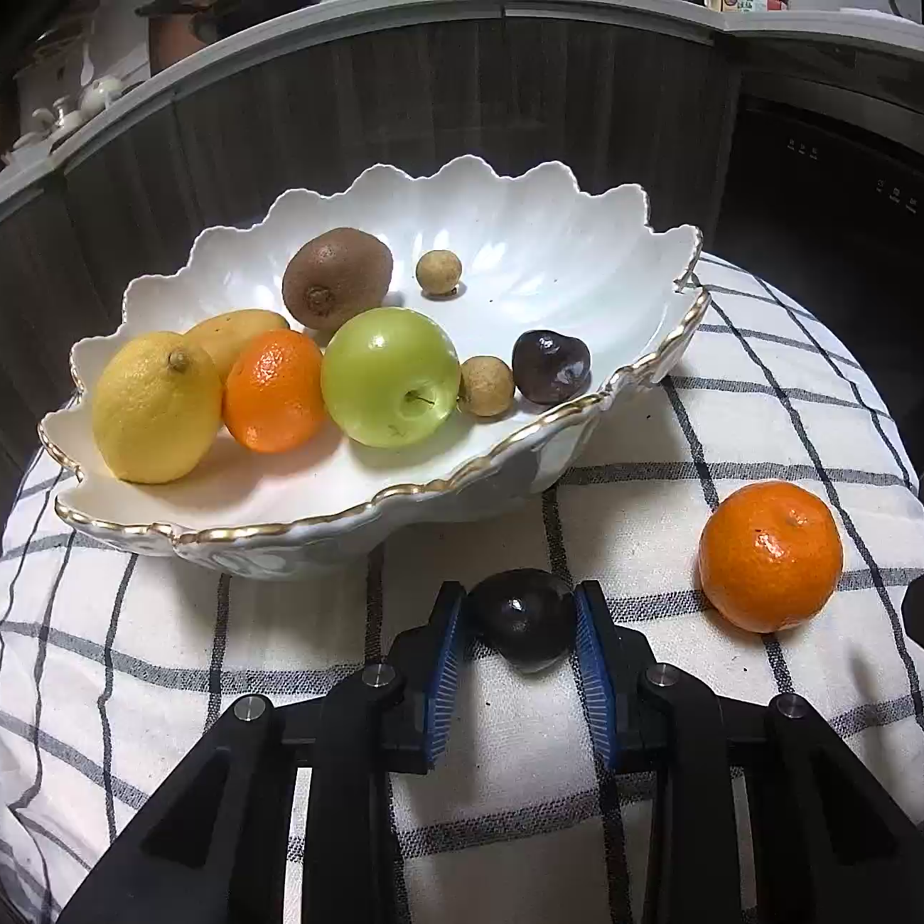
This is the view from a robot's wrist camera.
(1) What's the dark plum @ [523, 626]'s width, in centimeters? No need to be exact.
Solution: I'd put it at 3cm.
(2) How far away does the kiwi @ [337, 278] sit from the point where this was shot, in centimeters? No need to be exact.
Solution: That's 17cm.
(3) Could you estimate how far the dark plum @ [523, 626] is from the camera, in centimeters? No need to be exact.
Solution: The camera is 11cm from the dark plum @ [523, 626].
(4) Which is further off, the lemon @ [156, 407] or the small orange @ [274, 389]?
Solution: the small orange
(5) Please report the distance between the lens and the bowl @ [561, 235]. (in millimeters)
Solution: It's about 212mm away.
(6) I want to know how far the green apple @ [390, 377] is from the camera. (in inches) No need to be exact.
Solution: Somewhere near 5in.
